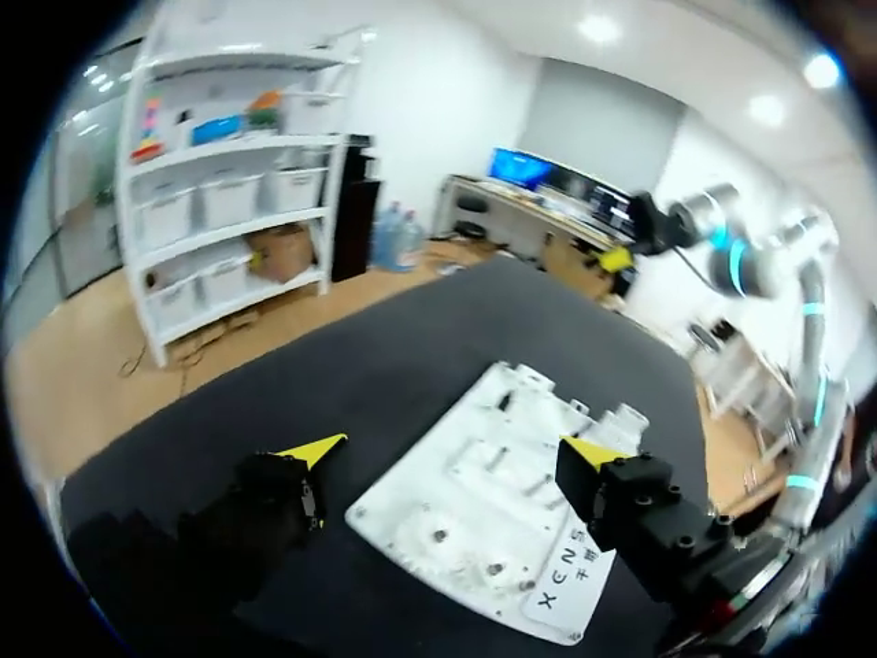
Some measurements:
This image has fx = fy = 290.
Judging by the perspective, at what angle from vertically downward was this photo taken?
56 degrees
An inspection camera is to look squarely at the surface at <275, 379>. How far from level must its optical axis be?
90 degrees
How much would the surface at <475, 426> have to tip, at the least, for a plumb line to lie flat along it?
89 degrees
